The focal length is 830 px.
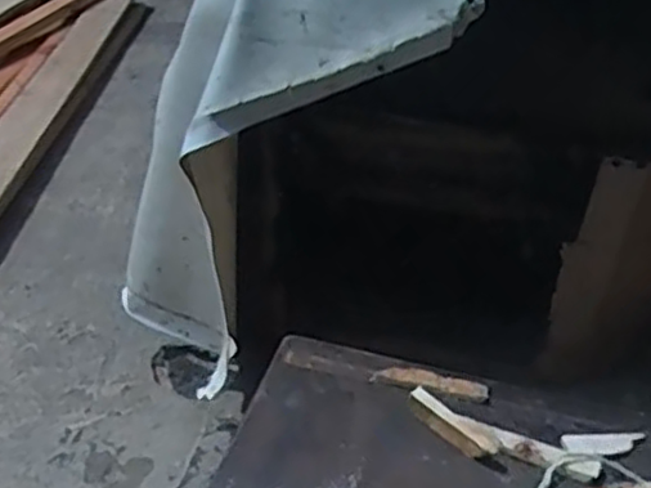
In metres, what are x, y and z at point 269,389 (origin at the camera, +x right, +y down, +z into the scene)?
(-0.044, 0.113, 0.652)

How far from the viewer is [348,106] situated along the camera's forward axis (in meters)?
0.854

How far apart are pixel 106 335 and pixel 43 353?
0.271ft

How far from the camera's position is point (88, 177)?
1.397 metres

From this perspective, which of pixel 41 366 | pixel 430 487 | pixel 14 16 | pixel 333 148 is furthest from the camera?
pixel 14 16

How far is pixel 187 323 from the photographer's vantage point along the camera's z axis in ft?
3.170

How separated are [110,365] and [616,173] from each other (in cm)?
62.1

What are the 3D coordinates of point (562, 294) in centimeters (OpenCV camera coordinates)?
(26.1, 5.5, 94.7)

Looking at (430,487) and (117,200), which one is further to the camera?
(117,200)

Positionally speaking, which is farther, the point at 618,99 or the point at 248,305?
the point at 248,305

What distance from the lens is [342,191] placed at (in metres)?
0.945

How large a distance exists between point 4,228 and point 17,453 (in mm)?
442

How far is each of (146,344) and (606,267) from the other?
0.555 metres

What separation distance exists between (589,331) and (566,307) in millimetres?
59

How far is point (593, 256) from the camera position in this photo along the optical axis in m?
0.922

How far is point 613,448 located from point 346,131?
414mm

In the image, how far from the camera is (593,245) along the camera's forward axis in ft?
2.993

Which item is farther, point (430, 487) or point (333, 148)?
point (333, 148)

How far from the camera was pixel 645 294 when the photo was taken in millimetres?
979

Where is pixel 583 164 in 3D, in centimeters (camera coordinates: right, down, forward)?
(26.0, -8.1, 86.4)

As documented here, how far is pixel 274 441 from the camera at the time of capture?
612 mm

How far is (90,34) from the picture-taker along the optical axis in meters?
1.756

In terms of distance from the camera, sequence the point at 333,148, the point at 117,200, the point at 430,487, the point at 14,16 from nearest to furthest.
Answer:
the point at 430,487, the point at 333,148, the point at 117,200, the point at 14,16
